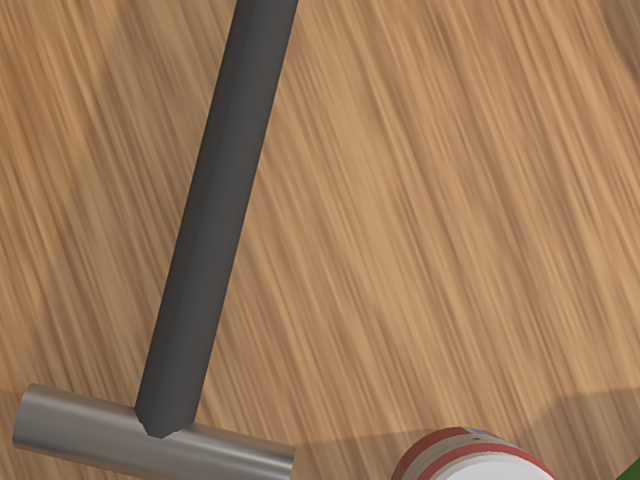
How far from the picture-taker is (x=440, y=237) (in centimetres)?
50.7

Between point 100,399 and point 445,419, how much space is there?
0.14 m

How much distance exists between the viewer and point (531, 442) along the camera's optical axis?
0.50 meters

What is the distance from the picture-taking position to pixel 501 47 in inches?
20.20

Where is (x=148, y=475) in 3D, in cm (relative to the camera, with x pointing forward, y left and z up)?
(47.8, 6.8, -9.3)

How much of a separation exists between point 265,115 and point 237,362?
103mm

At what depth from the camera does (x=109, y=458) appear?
0.47m

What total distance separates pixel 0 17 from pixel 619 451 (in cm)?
31.8

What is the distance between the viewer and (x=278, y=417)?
1.642 ft

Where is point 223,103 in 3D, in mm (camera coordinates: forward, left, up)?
(487, 39, 55)

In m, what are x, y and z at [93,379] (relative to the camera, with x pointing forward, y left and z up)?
(0.502, 0.094, -0.058)

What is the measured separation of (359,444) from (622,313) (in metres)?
0.12

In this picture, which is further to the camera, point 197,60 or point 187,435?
point 197,60

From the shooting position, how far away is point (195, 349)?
0.48m

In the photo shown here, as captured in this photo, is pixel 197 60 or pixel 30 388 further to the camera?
pixel 197 60

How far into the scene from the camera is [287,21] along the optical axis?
19.45 inches

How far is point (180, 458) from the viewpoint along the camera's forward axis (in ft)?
1.55

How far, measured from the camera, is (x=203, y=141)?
1.609 ft

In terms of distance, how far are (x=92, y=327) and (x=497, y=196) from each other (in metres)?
0.18

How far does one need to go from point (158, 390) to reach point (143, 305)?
0.04 m
